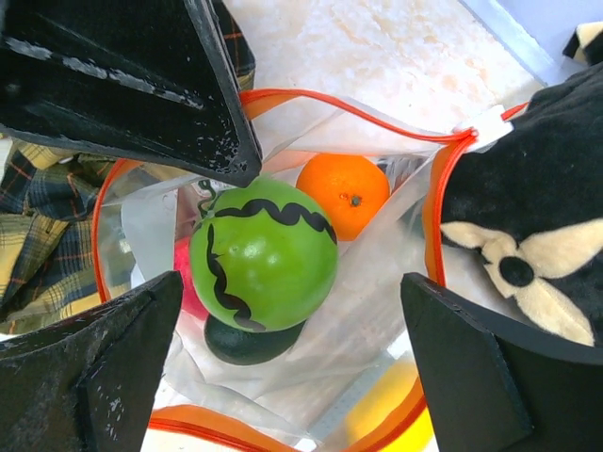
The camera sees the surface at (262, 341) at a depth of 22.5 centimeters.
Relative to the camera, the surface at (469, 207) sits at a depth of 31.4 centimeters.
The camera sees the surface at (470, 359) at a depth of 9.3 centimeters.
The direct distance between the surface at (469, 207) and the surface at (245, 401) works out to 25.4 centimeters.
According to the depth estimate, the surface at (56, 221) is 31.9 centimeters from the camera.
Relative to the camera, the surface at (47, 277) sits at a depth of 32.3 centimeters.
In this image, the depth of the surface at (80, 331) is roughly 8.4 centimeters.
